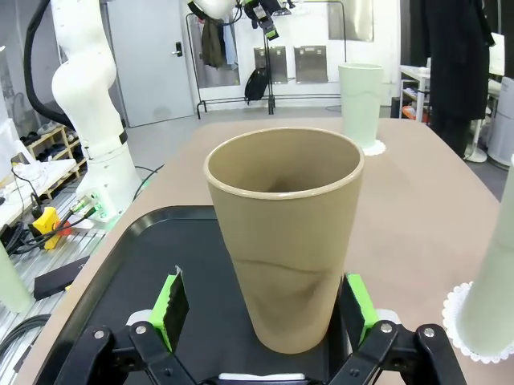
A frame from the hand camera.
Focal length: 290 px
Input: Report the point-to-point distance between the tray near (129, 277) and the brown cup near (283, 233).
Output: Roughly 10in.
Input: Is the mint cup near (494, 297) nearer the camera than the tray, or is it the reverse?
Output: The mint cup.
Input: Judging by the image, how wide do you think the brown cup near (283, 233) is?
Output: About 3in across.
